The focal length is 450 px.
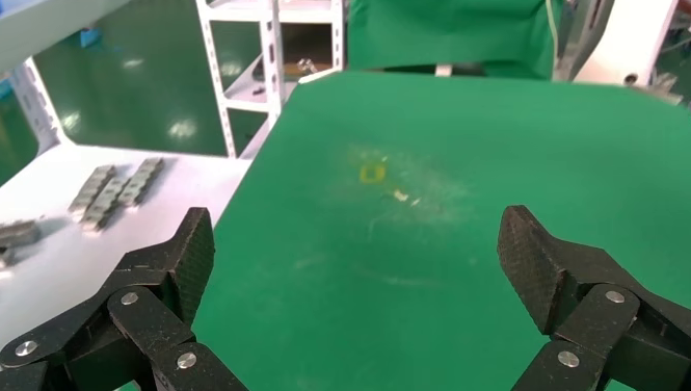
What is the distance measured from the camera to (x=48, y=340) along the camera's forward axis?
0.299 feet

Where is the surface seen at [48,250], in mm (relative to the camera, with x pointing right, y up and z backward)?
(-435, -80, -637)

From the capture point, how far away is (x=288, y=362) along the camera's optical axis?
1.231 feet

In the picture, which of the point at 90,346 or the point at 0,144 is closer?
the point at 90,346

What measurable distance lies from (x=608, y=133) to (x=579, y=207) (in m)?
0.181

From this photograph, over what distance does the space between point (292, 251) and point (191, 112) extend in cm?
223.9

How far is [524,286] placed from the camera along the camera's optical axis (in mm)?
141

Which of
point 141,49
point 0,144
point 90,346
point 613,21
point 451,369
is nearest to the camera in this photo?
point 90,346

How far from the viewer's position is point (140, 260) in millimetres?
120

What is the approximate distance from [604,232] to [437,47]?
98.1 cm

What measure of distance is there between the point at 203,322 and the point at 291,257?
10.8cm

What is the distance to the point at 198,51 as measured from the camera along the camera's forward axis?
10.078ft

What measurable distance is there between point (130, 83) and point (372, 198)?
2.695m

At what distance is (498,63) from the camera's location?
4.639 ft

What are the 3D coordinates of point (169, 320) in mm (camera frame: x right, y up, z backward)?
(-38, -27, -97)

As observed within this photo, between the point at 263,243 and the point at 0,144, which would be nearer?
the point at 263,243

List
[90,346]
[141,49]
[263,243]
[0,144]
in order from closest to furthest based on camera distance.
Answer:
[90,346] → [263,243] → [0,144] → [141,49]

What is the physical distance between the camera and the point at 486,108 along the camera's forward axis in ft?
2.253

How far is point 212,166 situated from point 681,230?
2.182ft

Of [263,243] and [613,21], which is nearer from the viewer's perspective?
[263,243]

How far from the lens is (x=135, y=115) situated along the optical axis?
2469 millimetres

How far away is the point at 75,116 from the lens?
246.2cm

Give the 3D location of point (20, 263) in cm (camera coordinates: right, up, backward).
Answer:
(-46.3, -9.7, -61.7)
